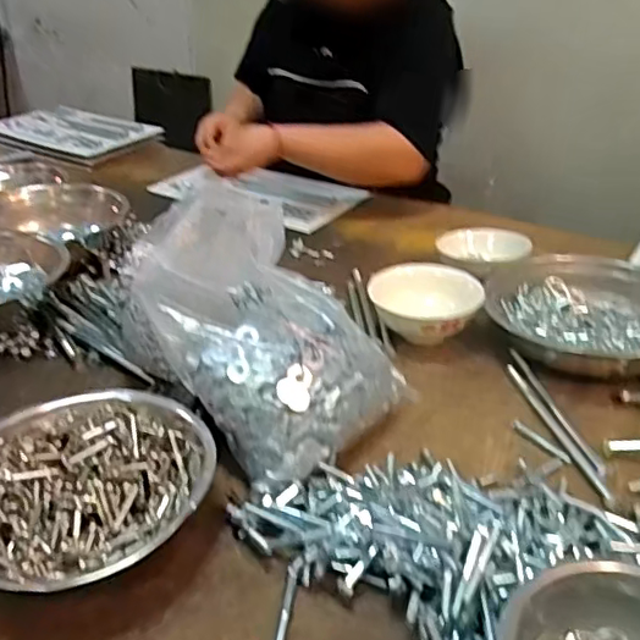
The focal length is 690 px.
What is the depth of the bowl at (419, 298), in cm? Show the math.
Endpoints: (367, 293), (485, 293)
Real span ≈ 15.1 cm
Span in pixels = 485 - 367 = 118 px
Depth = focal length × real span / span in pixels = 690 × 15.1 / 118 = 88.3 cm
